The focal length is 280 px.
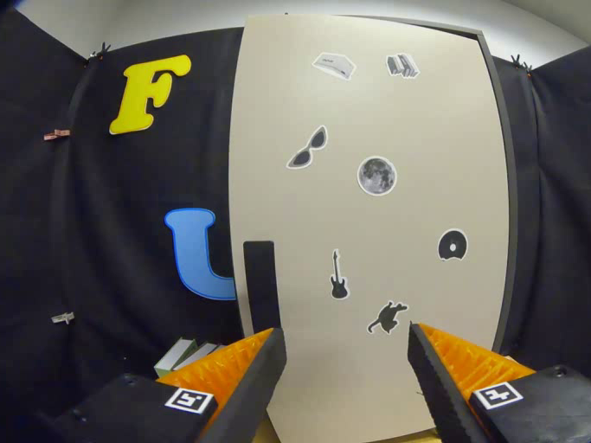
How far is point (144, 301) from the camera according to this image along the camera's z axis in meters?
0.718

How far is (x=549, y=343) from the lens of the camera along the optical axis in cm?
69.9

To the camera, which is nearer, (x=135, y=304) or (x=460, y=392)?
(x=460, y=392)

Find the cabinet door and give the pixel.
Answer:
[373,235]

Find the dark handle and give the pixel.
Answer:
(260, 284)

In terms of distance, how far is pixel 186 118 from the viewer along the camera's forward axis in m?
0.712

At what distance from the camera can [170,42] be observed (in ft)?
2.296

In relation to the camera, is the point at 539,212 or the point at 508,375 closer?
the point at 508,375

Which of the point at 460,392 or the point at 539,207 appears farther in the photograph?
the point at 539,207

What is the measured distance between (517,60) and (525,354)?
154.7 centimetres

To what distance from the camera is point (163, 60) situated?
0.696m

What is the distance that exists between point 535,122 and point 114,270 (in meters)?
1.635

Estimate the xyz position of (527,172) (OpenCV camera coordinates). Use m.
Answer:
(0.891, -0.217, 0.819)

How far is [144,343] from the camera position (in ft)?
2.365

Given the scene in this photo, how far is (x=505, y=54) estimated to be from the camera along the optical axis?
31.26 inches

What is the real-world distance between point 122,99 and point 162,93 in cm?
15.9

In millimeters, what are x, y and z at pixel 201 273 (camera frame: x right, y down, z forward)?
(-258, 161, 729)

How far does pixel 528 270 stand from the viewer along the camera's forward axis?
856 millimetres

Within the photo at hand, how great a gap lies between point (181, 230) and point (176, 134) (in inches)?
11.90
